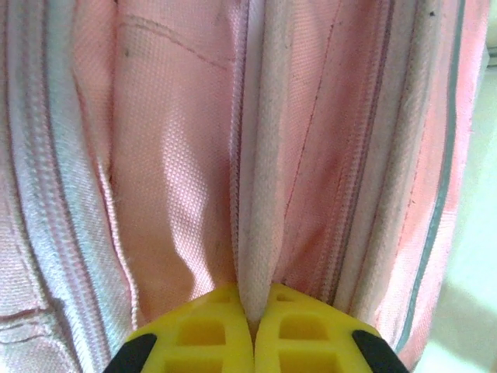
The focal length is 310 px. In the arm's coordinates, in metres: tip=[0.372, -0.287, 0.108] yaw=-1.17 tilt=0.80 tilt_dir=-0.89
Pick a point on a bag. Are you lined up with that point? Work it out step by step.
Bag: pixel (255, 233)
Spot straight below the gripper: (232, 286)
Gap right in the picture: about -0.006 m, after correcting for the viewing angle (in raw pixels, the point is right of the landing spot)
Gap up in the picture: about 0.025 m
Picture right, in the arm's axes = (cos(yaw), sin(yaw)) = (cos(-1.17), sin(-1.17)) = (0.390, -0.921)
Picture up, in the arm's axes = (-sin(yaw), cos(yaw)) = (0.921, 0.390)
Move = gap right * picture right + gap up * picture up = -0.006 * (0.390, -0.921) + 0.025 * (0.921, 0.390) = (0.021, 0.015) m
Goal = tip + move = (0.372, -0.287) + (0.021, 0.015) = (0.393, -0.272) m
Length of the move = sqrt(0.021^2 + 0.015^2) = 0.026 m
Lined up (within 0.02 m)? 0.026 >= 0.02, so no
